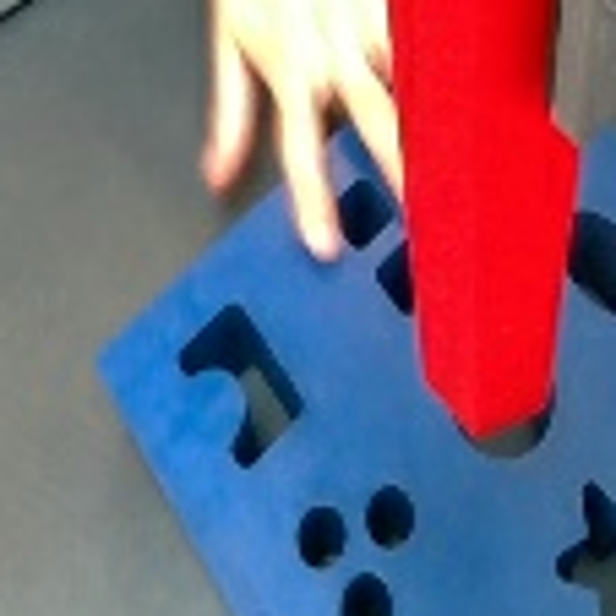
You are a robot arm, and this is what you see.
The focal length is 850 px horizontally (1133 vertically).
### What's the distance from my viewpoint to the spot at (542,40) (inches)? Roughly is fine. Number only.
5

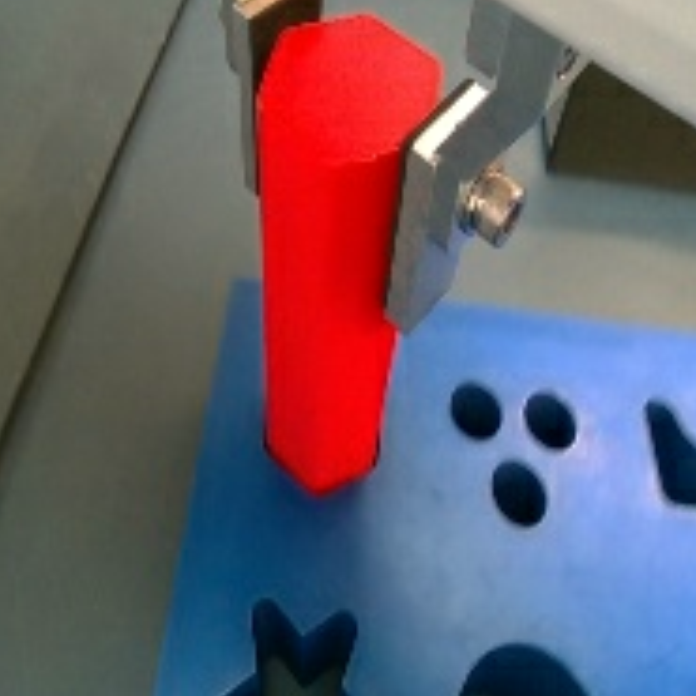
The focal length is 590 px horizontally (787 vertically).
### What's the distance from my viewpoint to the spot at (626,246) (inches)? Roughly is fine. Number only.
13

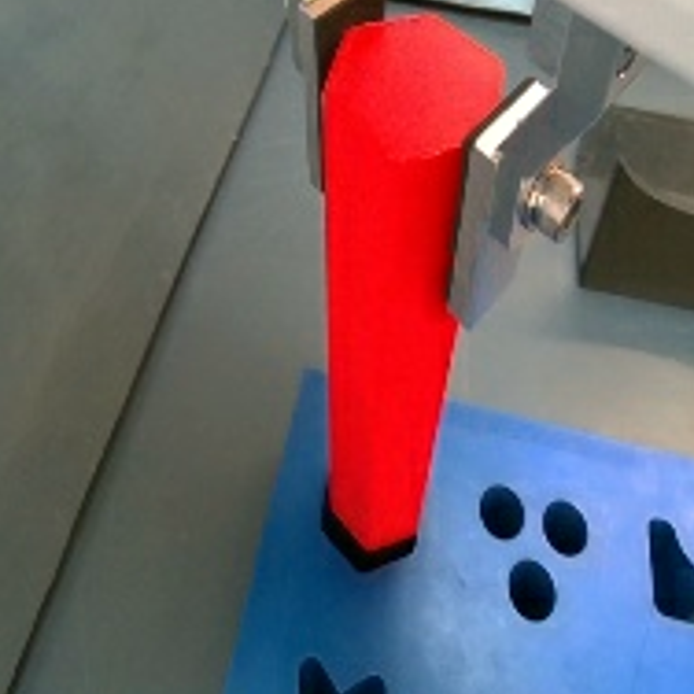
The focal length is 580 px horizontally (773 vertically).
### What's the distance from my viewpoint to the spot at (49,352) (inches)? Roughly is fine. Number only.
11

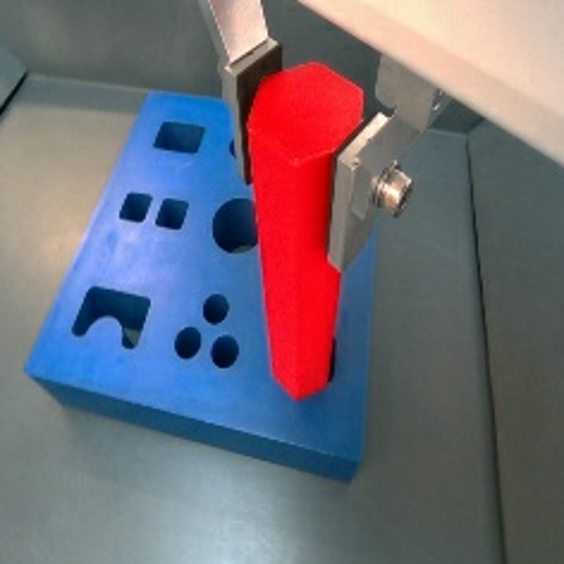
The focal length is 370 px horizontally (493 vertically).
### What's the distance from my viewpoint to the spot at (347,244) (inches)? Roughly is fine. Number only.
5

